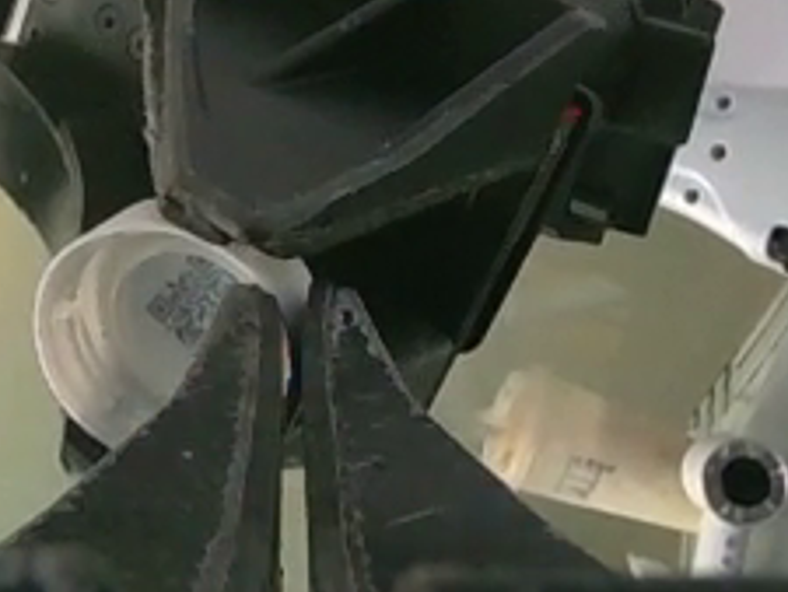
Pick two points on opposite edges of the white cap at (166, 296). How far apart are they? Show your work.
Actual span ≈ 2.6 cm
Opposite edges: (48, 373), (242, 247)
Apparent span = √((242 − 48)² + (373 − 247)²) = 231 px
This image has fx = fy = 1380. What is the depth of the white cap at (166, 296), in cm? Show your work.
Distance = focal length × actual span / apparent span = 1380 × 2.6 / 231 = 15.5 cm
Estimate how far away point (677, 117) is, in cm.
35.7
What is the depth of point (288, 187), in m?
0.15
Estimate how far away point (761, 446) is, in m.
0.83
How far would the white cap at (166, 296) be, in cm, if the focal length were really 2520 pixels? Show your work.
Distance = focal length × actual span / apparent span = 2520 × 2.6 / 231 = 28.4 cm
